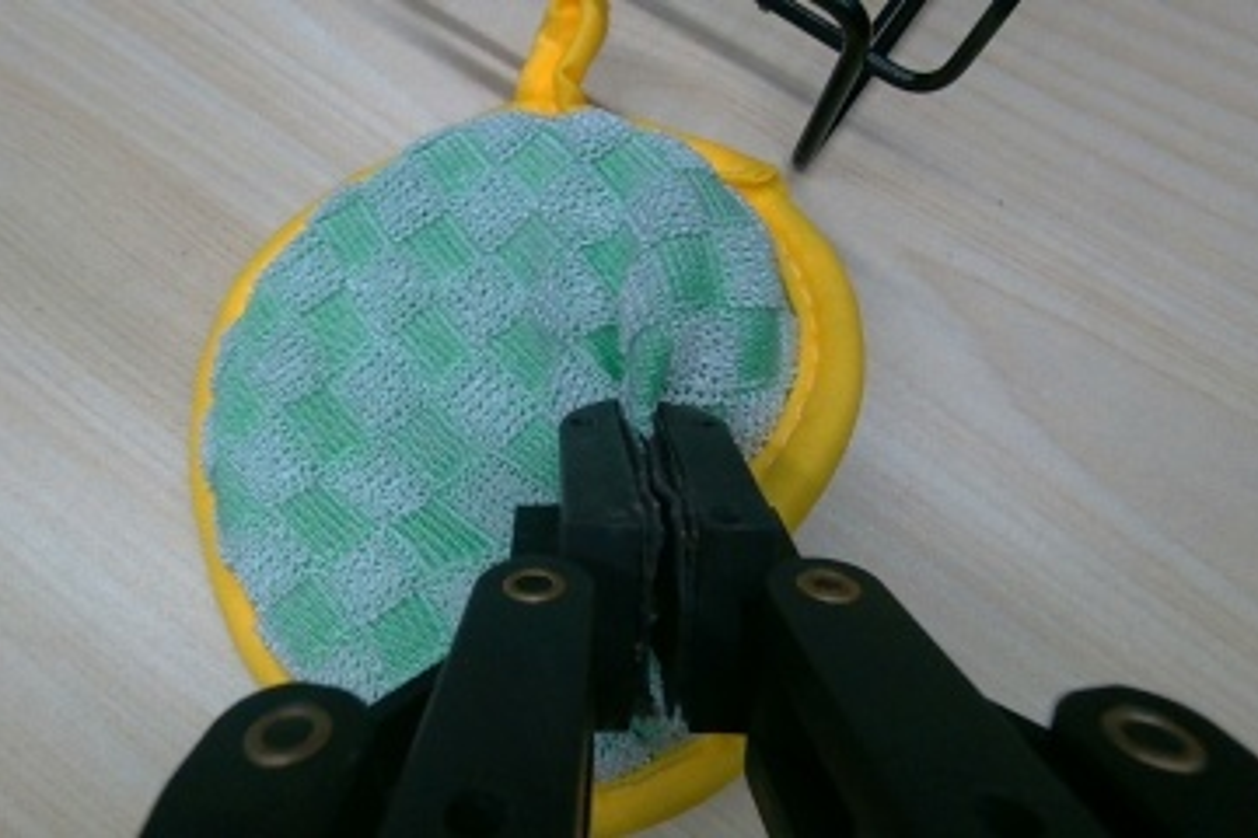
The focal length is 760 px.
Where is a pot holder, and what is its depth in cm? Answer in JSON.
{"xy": [571, 260], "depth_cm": 12.2}
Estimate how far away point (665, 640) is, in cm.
8.4
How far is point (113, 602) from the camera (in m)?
0.144
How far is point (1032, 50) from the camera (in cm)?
16.8
